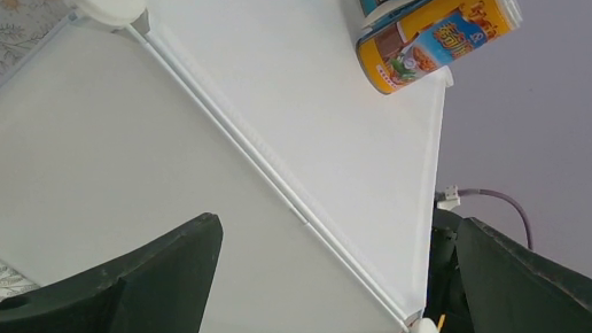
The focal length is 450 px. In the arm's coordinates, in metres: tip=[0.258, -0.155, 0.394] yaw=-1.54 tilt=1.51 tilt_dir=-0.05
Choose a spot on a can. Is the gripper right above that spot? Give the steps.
Can: pixel (473, 9)
Going straight down, the gripper lands at: (195, 269)
Offset right in the picture ≈ 0.151 m
Offset up in the picture ≈ 0.254 m
Picture right, in the arm's axes = (cos(yaw), sin(yaw)) = (cos(-1.54), sin(-1.54)) = (0.031, -1.000)
Picture up, in the arm's axes = (-sin(yaw), cos(yaw)) = (1.000, 0.031)
Move = offset right × picture right + offset up × picture up = 0.151 × (0.031, -1.000) + 0.254 × (1.000, 0.031) = (0.259, -0.143) m
Goal = tip + move = (0.258, -0.155) + (0.259, -0.143) = (0.517, -0.298) m
Distance to move = √(0.259² + (-0.143)²) = 0.296 m
Lined up (within 0.02 m)? 0.296 ≥ 0.02, so no
